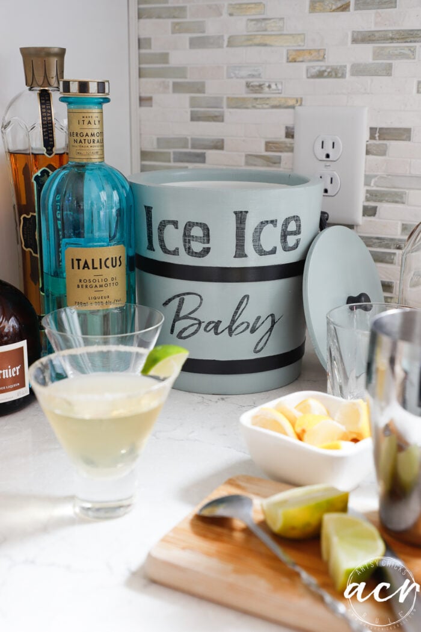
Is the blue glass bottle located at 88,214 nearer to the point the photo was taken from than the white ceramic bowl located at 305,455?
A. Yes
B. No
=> B. No
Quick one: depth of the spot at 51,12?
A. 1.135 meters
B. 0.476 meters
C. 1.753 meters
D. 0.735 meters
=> A. 1.135 meters
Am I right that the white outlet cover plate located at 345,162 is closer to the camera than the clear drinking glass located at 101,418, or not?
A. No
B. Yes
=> A. No
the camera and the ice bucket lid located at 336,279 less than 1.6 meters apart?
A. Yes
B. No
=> A. Yes
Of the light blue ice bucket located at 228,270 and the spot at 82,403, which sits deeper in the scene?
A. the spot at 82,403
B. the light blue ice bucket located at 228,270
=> B. the light blue ice bucket located at 228,270
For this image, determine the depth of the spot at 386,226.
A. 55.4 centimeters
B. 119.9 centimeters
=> B. 119.9 centimeters
